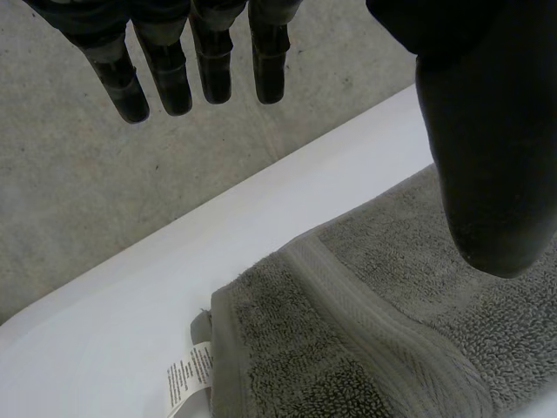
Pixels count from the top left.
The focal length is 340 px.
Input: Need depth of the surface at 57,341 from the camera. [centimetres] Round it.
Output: 39 centimetres
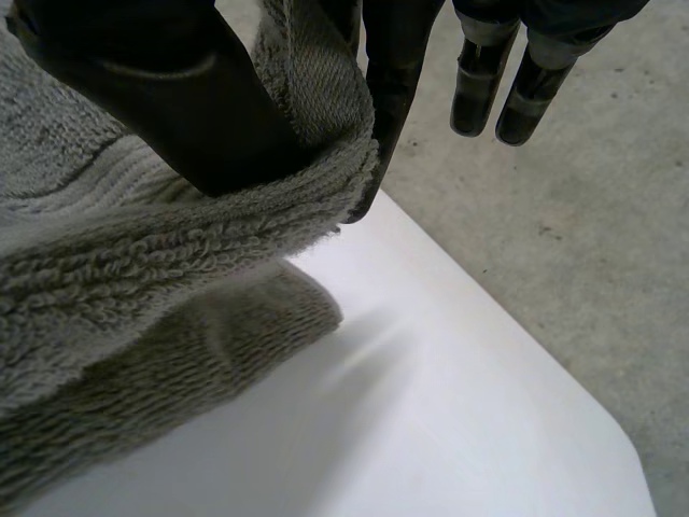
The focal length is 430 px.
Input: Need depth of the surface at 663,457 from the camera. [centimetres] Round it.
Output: 49 centimetres
